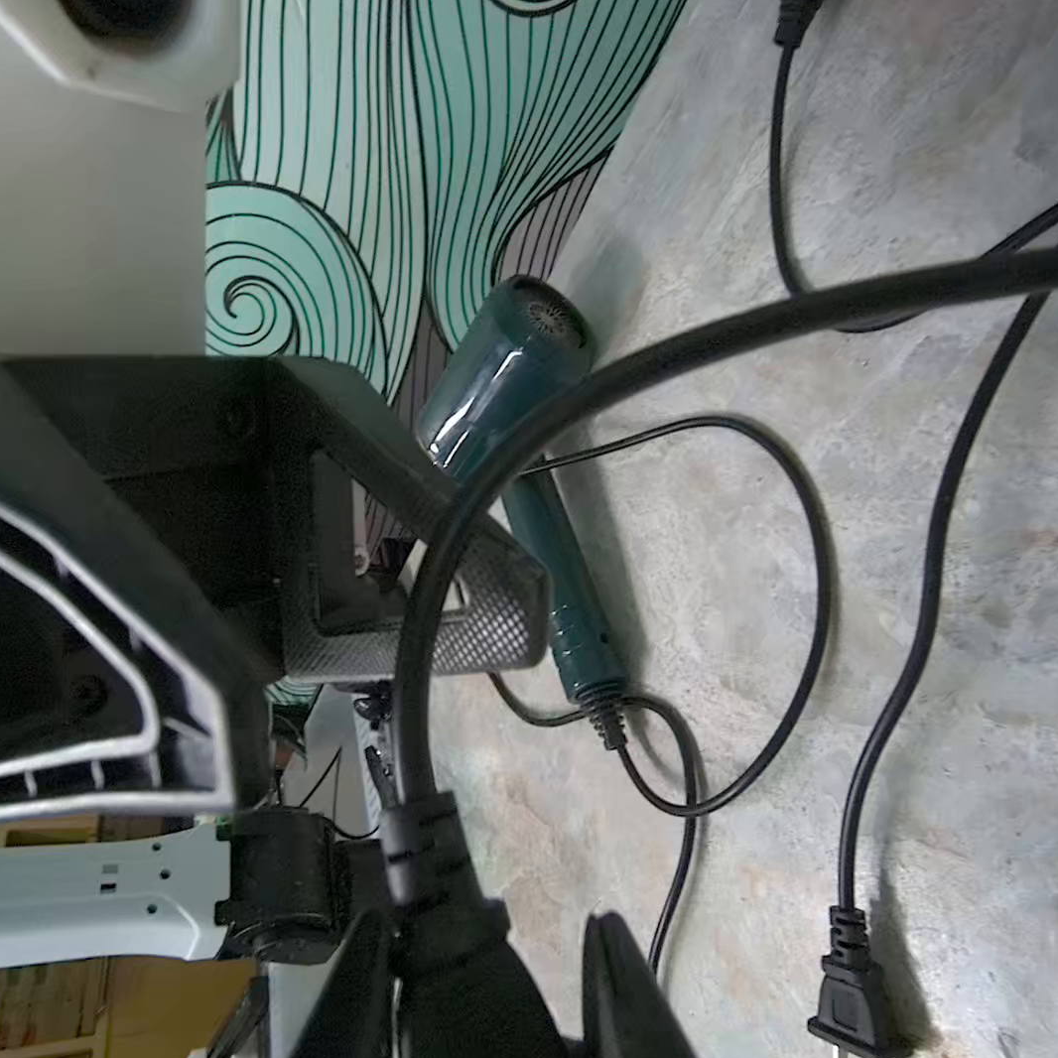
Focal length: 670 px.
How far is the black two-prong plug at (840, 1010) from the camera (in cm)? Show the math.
True span ≈ 2.8 cm
Edges: (806, 1023), (885, 995)
Apparent span = √((885 - 806)² + (1023 - 995)²) = 84 px
Distance = focal length · true span / apparent span = 670 · 2.8 / 84 = 22.3 cm
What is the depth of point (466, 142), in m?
0.464
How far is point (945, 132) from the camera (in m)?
0.244
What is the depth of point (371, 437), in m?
0.124
